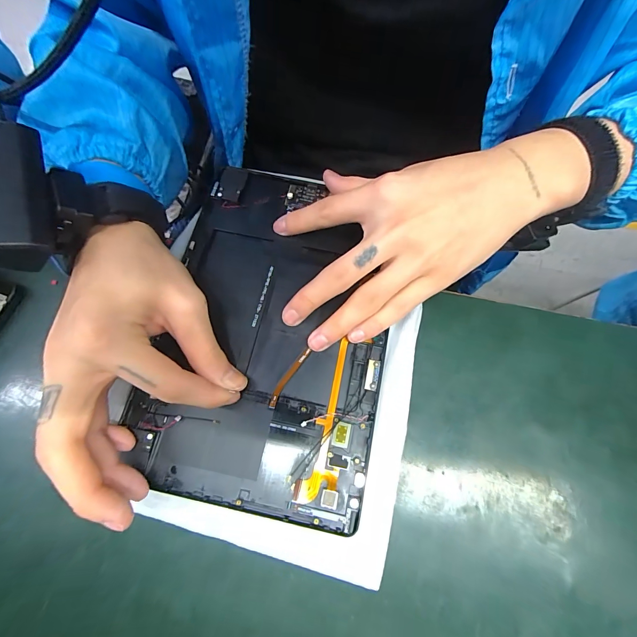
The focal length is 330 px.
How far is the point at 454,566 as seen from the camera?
18.4cm

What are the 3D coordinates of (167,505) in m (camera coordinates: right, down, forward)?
(-0.088, 0.109, 0.190)

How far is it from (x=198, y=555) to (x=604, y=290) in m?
0.794

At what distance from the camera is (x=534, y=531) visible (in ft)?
0.617

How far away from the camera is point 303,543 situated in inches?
7.30

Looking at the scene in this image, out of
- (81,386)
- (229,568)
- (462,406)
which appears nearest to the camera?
(81,386)

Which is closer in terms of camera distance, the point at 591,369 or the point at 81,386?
the point at 81,386

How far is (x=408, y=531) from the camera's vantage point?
0.190 metres

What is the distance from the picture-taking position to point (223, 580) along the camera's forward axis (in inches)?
7.16

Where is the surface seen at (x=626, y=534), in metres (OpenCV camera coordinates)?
(0.178, 0.125, 0.187)

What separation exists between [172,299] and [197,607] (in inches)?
6.60

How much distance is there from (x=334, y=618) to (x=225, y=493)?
3.49 inches

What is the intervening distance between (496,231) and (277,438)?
18.5 centimetres

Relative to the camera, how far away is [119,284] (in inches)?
6.73

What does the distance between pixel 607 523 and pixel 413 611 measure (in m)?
0.125

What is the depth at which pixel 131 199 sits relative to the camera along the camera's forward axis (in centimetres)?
19.8

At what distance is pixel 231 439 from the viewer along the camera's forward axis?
20.5 cm

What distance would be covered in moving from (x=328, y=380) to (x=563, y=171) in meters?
0.192

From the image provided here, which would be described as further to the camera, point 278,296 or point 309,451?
point 278,296

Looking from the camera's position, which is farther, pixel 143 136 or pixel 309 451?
pixel 143 136

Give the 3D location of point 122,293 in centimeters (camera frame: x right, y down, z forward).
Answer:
(-10.1, -1.3, 17.0)

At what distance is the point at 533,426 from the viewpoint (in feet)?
0.688

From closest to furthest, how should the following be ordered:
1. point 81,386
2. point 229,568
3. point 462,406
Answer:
point 81,386
point 229,568
point 462,406
